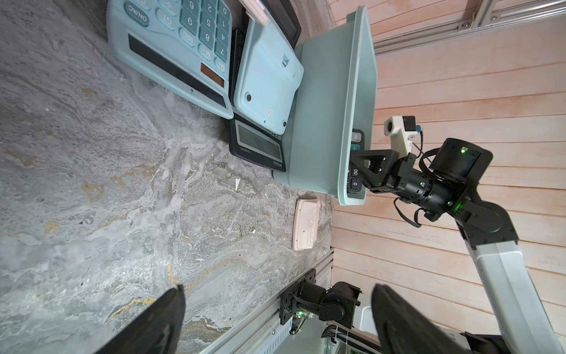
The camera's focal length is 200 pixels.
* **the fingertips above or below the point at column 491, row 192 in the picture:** below
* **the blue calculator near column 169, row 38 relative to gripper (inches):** 3.9 to the left, 4.5 up, 6.0 forward
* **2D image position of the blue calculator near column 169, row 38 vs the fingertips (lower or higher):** higher
